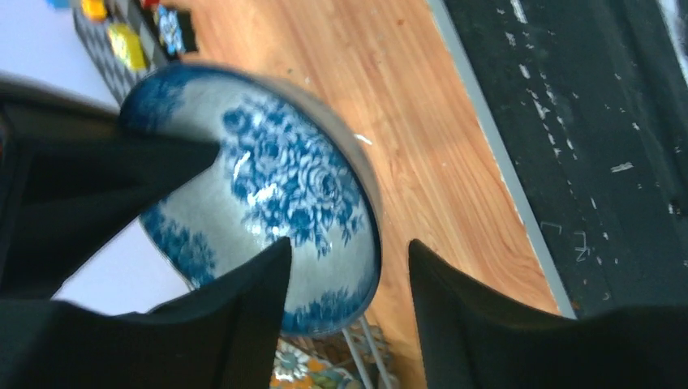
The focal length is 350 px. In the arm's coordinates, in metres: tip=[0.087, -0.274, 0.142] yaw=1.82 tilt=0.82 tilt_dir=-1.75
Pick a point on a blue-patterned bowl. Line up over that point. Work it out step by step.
Blue-patterned bowl: at (287, 185)
Where the gripper would land: (358, 235)
Gap right in the image ≈ -0.047 m
Gap up in the image ≈ 0.007 m
Image right, in the arm's axes = (cos(yaw), sin(yaw)) = (cos(1.82), sin(1.82)) = (-0.247, 0.969)
Image up, in the arm's axes = (-sin(yaw), cos(yaw)) = (-0.969, -0.247)
Move = gap right · image right + gap up · image up = -0.047 · (-0.247, 0.969) + 0.007 · (-0.969, -0.247) = (0.005, -0.047) m
Goal = tip + move = (0.087, -0.274) + (0.005, -0.047) = (0.092, -0.321) m
Distance to move = √(0.005² + (-0.047)²) = 0.047 m
Lined up to begin with (within 0.02 m)? 0.047 ≥ 0.02, so no
